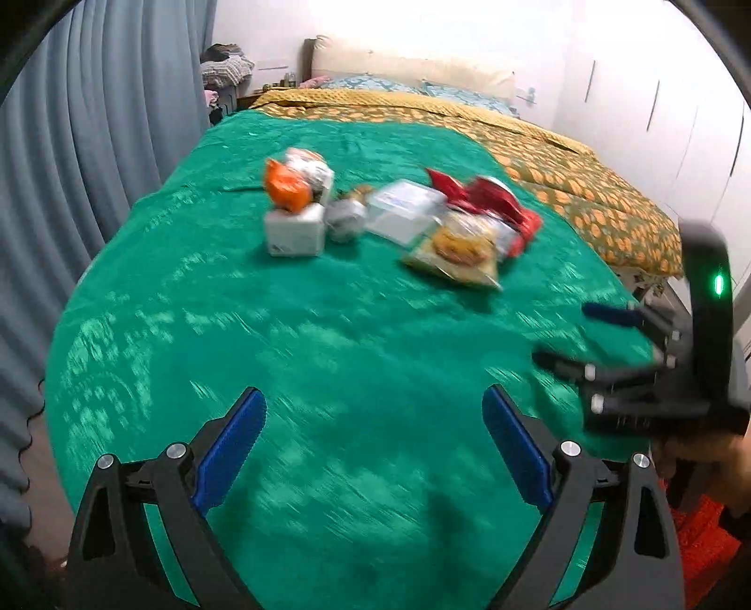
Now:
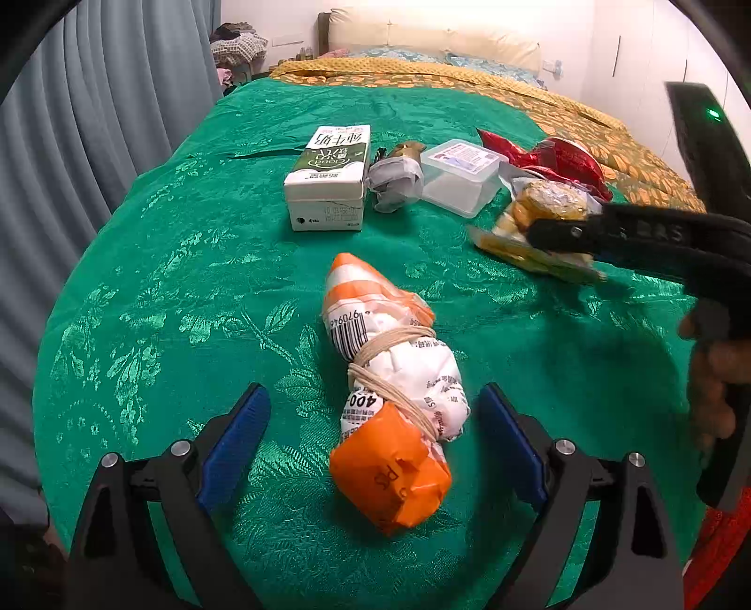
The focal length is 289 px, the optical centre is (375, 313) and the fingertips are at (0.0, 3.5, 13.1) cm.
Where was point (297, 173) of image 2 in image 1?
[272, 212]
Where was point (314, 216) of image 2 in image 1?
[285, 245]
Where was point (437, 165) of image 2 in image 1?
[380, 205]
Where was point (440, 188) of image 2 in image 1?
[382, 223]
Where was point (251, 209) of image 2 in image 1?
[237, 236]
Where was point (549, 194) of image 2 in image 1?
[465, 226]
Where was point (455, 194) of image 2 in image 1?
[394, 227]
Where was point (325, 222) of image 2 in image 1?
[293, 250]
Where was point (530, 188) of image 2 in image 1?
[451, 222]
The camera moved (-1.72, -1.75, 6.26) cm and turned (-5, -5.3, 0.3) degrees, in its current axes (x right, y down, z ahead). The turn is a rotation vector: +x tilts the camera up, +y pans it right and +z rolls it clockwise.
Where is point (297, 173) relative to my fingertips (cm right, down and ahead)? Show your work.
Same point in image 1: (272, 212)
Lens distortion: too large to triangulate
Depth by eye ≈ 15.9 cm
Right of the camera ≈ -4.8 cm
Down from the camera ≈ -8.7 cm
Offset = (right, down, depth) - fingertips = (-4.8, -8.7, 15.9) - (0.0, 3.5, 13.1) = (-4.8, -12.2, 2.8) cm
Would the fingertips close on that exact spot? no
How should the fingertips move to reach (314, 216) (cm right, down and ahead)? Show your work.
Same point in image 1: (285, 245)
Lens distortion: small
With the camera's turn undone = (285, 245) rotated by (5, 5.3, -0.3) degrees = (311, 220)
Parallax in y = 220 - 216 = 4 px, too small to triangulate
Depth by eye ≈ 16.9 cm
Right of the camera ≈ -3.8 cm
Down from the camera ≈ -6.0 cm
Offset = (right, down, depth) - fingertips = (-3.8, -6.0, 16.9) - (0.0, 3.5, 13.1) = (-3.8, -9.5, 3.8) cm
Would the fingertips close on that exact spot? no
